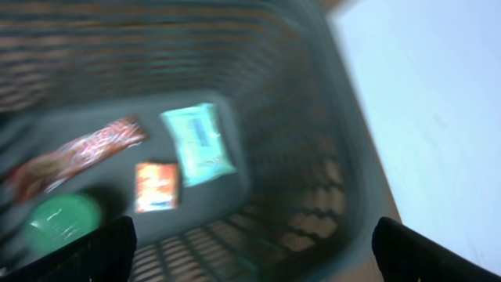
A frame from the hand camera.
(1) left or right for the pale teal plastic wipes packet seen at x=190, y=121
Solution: left
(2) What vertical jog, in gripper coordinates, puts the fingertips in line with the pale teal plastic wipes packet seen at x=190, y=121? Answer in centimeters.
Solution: 9.1 cm down
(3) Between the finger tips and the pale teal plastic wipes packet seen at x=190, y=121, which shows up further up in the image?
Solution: the pale teal plastic wipes packet seen at x=190, y=121
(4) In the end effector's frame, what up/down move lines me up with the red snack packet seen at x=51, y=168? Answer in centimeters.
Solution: 11.0 cm down
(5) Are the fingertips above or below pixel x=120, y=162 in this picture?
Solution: below
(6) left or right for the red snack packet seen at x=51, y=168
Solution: left
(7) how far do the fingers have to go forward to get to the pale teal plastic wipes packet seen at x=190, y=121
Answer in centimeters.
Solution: 33.6 cm
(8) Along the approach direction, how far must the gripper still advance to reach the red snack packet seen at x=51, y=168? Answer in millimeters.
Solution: 215 mm
